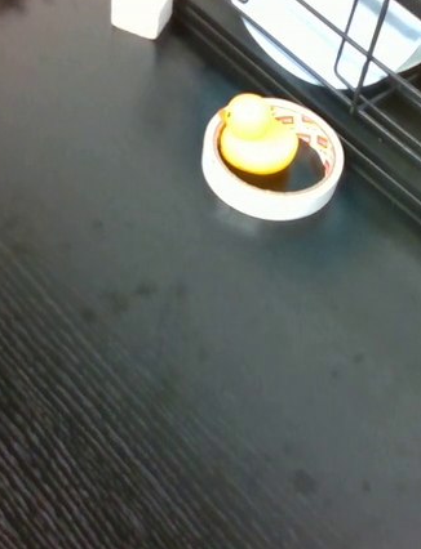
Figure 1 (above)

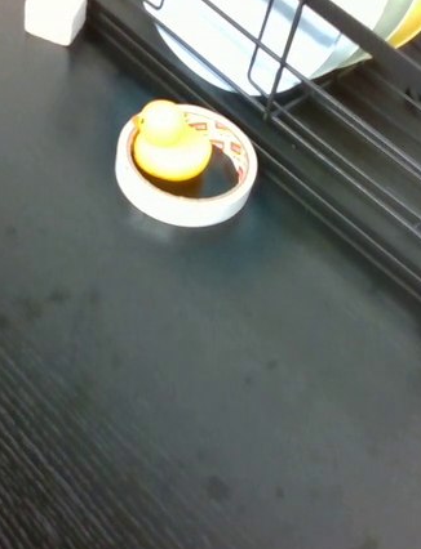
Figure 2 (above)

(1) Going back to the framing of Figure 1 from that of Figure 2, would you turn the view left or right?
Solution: Left.
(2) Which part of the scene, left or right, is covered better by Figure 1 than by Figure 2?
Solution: Left.
